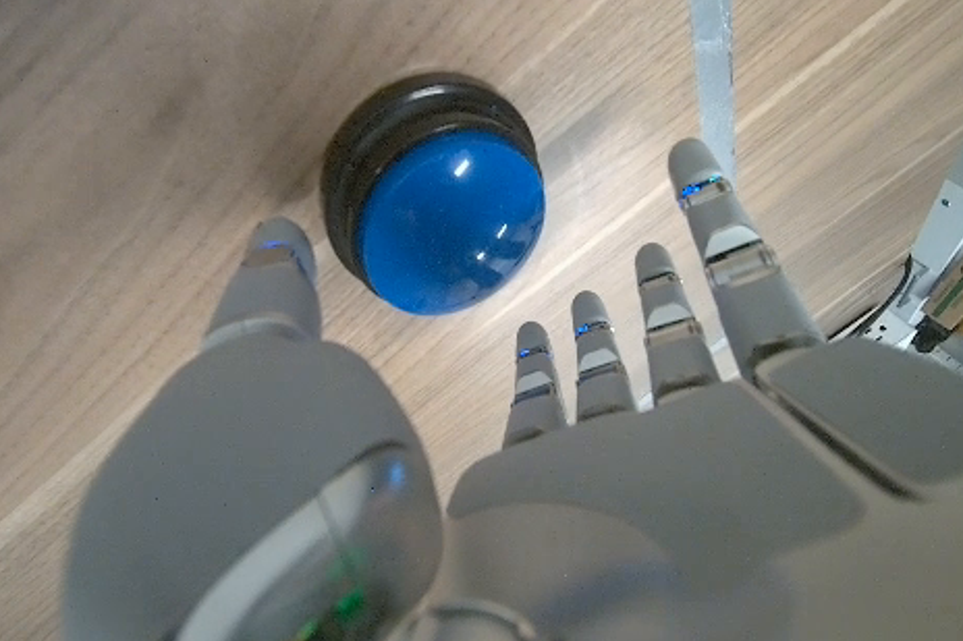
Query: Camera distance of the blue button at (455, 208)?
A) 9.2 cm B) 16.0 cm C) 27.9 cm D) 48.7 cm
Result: B
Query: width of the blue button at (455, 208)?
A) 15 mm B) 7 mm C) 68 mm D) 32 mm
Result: C
